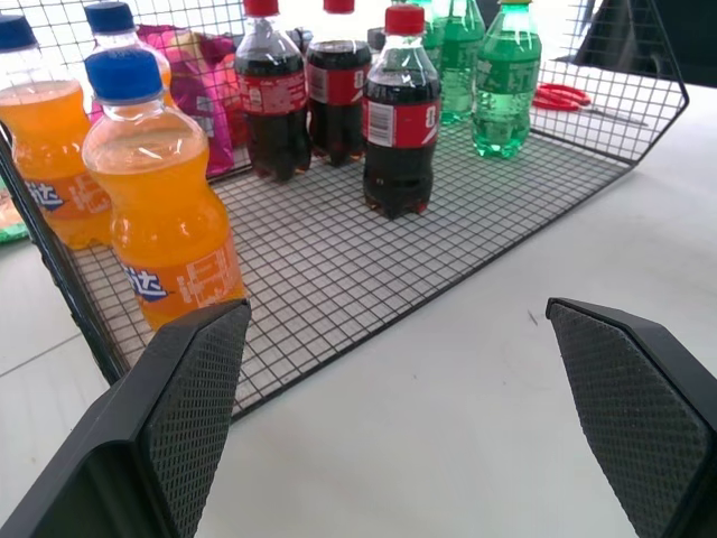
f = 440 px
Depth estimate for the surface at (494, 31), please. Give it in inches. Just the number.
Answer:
16.1
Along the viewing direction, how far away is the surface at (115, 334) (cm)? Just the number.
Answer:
27.7
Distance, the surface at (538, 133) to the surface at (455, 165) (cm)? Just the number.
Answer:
14.1
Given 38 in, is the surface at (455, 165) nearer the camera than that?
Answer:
yes
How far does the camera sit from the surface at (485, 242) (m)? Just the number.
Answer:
0.348
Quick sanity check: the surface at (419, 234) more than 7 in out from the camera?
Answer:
yes
